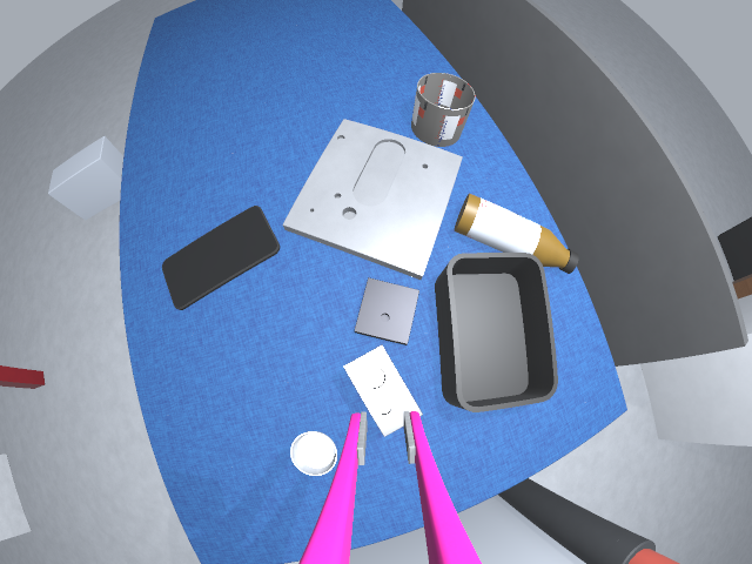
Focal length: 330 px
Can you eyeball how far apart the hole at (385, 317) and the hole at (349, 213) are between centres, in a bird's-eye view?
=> 0.13 meters.
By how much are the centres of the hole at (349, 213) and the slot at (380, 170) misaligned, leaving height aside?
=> 0.08 meters.
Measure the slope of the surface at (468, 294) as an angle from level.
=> 0 degrees.
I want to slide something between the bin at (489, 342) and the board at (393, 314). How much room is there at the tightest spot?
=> 0.02 meters.
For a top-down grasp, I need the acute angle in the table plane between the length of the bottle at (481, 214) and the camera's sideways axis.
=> 22 degrees.
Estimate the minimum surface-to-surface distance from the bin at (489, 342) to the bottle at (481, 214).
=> 0.01 meters.
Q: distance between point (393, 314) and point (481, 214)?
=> 0.15 meters.
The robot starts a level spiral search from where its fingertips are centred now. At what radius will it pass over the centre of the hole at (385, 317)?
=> 0.08 meters.
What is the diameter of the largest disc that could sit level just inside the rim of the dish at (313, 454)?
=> 0.05 meters.
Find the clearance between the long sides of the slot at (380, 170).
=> 0.04 meters.
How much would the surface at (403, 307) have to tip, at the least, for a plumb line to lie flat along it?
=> 90 degrees.
